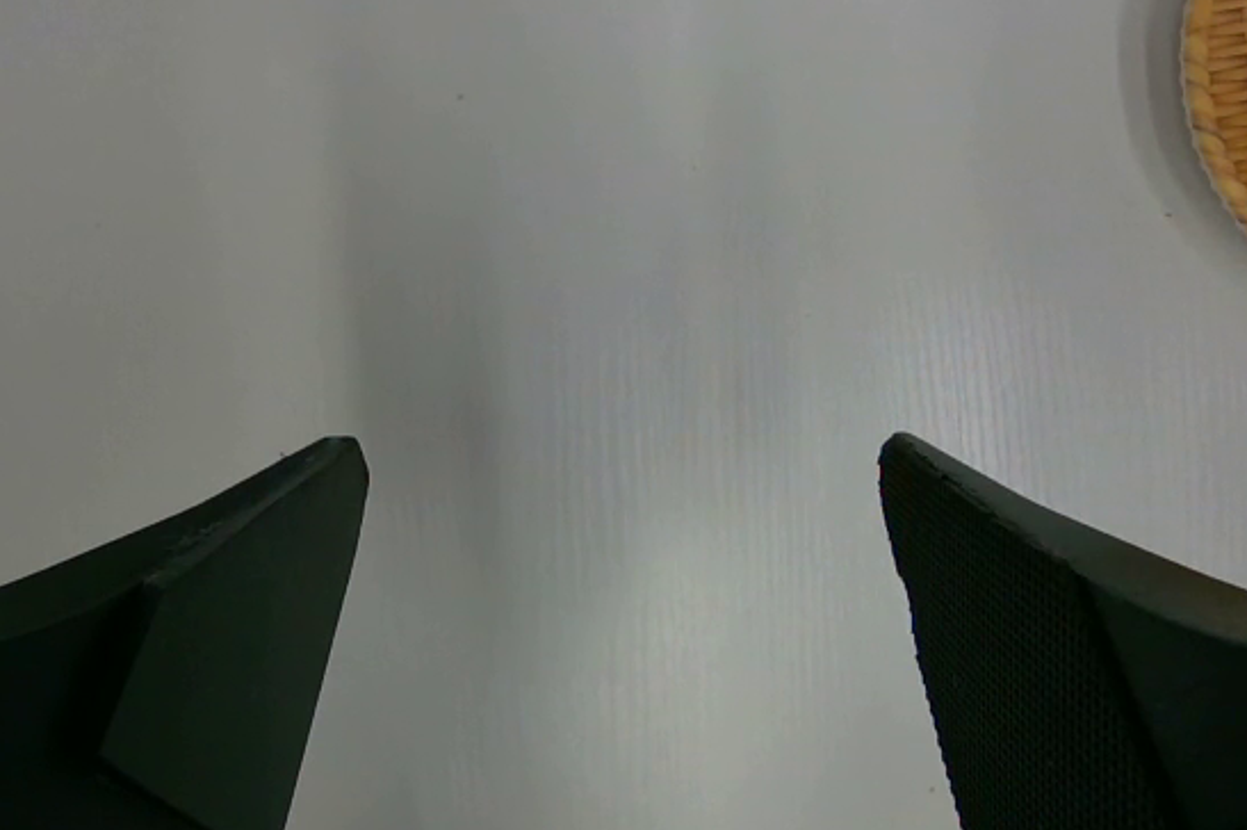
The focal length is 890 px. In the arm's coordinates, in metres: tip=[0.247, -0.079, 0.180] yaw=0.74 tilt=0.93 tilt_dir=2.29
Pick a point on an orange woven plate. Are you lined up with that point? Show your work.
Orange woven plate: at (1243, 33)
Spot straight below the gripper: (607, 425)
Offset right in the picture ≈ 0.217 m
Offset up in the picture ≈ 0.132 m
Picture right, in the arm's axes = (cos(yaw), sin(yaw)) = (cos(0.74), sin(0.74)) = (0.738, 0.674)
Picture up, in the arm's axes = (-sin(yaw), cos(yaw)) = (-0.674, 0.738)
Move = offset right × picture right + offset up × picture up = 0.217 × (0.738, 0.674) + 0.132 × (-0.674, 0.738) = (0.071, 0.244) m
Goal = tip + move = (0.247, -0.079) + (0.071, 0.244) = (0.318, 0.165) m
Distance to move = √(0.071² + 0.244²) = 0.254 m
Lined up (within 0.02 m)? 0.254 ≥ 0.02, so no
